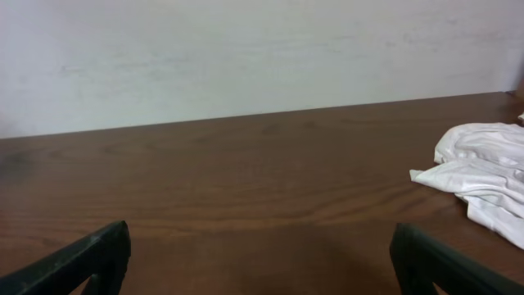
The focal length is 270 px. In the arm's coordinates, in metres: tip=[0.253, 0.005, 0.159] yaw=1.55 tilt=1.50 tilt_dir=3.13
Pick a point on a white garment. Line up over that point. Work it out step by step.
White garment: pixel (479, 150)
Spot straight below the gripper: below the picture
Offset right in the picture: about 0.290 m
Offset up in the picture: about 0.259 m
Picture right, in the arm's axes = (cos(yaw), sin(yaw)) = (cos(1.55), sin(1.55)) = (0.021, 1.000)
Picture up, in the arm's axes = (-sin(yaw), cos(yaw)) = (-1.000, 0.021)
Move = offset right * picture right + offset up * picture up = 0.290 * (0.021, 1.000) + 0.259 * (-1.000, 0.021) = (-0.253, 0.295) m
Target = tip + move = (0.253, 0.005) + (-0.253, 0.295) = (0.000, 0.300) m
Length of the move = sqrt((-0.253)^2 + 0.295^2) = 0.389 m
Already lined up (within 0.02 m)? 0.389 >= 0.02, so no
